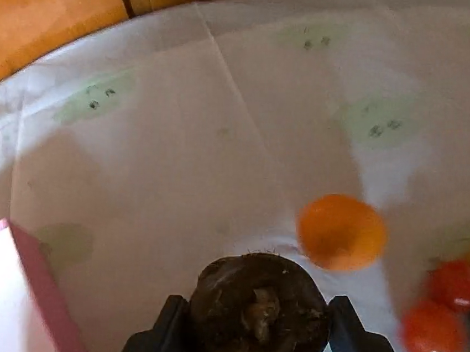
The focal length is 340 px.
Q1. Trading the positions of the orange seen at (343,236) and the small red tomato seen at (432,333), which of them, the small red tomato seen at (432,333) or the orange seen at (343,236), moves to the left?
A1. The small red tomato.

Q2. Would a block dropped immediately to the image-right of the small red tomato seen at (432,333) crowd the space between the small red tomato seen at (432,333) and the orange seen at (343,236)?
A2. No.

